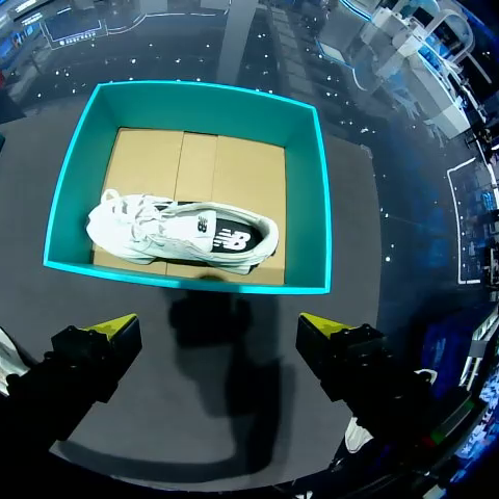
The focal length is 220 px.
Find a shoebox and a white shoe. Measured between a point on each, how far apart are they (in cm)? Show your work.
Shoebox: at (303, 198), depth: about 34.0 cm
White shoe: at (178, 234), depth: about 27.9 cm
Gap across the image: about 20.0 cm
Depth gap = 34.0 - 27.9 = 6.1 cm
Distance = sqrt(gap across the image^2 + depth gap^2) = sqrt(20.0^2 + 6.1^2) = 20.9 cm
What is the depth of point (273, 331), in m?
0.376
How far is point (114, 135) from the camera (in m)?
0.380
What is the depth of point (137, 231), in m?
0.279
